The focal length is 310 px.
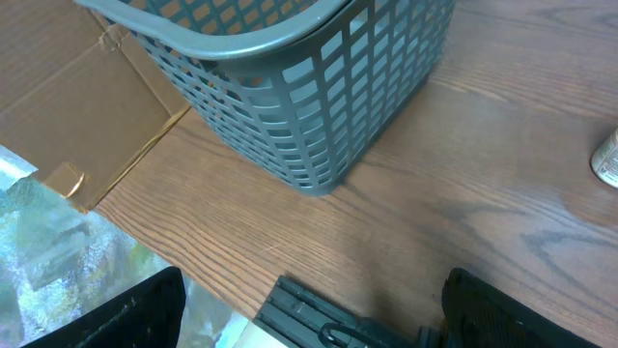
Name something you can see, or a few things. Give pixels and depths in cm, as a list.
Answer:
- brown cardboard sheet [68,88]: 43.4 cm

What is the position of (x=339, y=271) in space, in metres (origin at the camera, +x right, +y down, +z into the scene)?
(0.035, 0.119, 0.383)

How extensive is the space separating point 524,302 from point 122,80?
614mm

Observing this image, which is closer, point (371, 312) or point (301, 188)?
point (371, 312)

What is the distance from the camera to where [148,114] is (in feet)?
1.786

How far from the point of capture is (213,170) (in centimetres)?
51.3

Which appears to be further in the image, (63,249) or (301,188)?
(63,249)

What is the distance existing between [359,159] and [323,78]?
0.758 feet

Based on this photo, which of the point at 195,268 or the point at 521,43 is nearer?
the point at 195,268

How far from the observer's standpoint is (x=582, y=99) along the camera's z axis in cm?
44.9

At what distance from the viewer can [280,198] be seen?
1.498ft

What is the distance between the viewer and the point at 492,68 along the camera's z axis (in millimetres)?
516

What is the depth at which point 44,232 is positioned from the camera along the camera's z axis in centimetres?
48.5

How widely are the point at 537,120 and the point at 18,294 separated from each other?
0.823 metres

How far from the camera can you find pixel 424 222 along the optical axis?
395mm

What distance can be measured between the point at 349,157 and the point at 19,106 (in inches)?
16.91

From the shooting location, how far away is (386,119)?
1.475 ft

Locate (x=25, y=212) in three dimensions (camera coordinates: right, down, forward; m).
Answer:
(-0.417, 0.056, 0.453)
